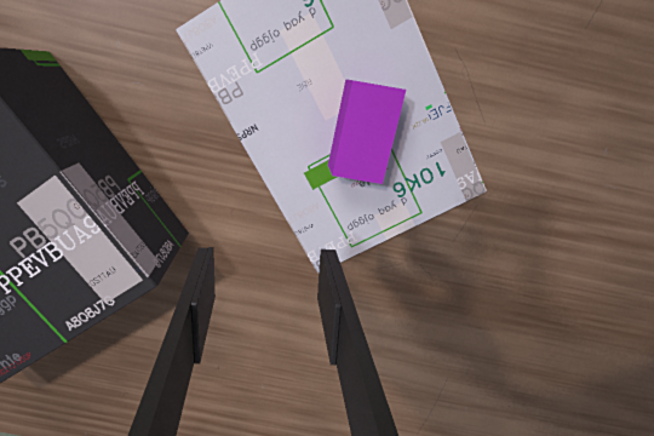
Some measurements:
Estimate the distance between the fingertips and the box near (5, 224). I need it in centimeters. 15.9 centimeters
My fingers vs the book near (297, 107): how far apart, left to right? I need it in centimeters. Right: 1.8 centimeters
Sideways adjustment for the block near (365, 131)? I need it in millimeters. Right: 55 millimeters
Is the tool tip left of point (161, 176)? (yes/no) No
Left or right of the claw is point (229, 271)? Left
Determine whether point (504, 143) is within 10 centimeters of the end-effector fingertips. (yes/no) No
